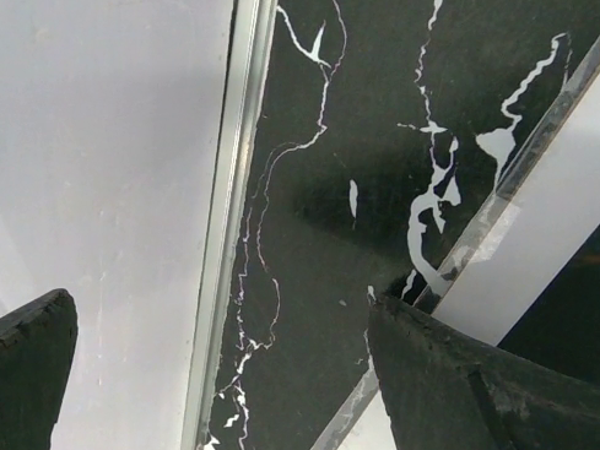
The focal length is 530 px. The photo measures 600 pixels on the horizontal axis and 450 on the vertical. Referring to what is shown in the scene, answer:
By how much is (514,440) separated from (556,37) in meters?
0.08

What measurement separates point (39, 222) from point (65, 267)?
0.02m

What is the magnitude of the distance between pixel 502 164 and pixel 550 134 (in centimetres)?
1.1

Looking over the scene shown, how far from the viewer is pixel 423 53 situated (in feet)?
0.42

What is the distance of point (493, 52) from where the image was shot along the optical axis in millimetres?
121

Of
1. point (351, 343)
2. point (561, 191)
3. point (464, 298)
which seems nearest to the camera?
point (561, 191)

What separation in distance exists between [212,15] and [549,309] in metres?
0.15

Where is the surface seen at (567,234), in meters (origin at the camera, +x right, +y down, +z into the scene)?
(0.055, 0.002, 0.118)

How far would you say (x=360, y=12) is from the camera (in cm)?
13.5

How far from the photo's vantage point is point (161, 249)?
23.2 centimetres

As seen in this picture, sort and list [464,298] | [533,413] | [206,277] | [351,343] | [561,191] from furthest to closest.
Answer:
[206,277] > [351,343] > [464,298] > [561,191] > [533,413]

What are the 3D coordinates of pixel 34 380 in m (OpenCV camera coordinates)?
(-0.059, 0.035, 0.111)

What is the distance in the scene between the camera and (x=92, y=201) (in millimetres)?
187

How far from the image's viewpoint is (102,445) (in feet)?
0.82

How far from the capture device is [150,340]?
0.824 feet

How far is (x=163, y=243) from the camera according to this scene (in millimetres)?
232

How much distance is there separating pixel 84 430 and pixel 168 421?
0.07 meters

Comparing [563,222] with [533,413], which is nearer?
[533,413]

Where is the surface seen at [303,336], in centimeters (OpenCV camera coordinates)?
(0.1, 3.7, 17.4)

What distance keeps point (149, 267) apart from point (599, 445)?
196 mm

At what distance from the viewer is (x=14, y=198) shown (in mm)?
158

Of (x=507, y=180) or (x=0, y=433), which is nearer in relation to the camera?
(x=0, y=433)

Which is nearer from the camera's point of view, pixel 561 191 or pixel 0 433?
pixel 0 433
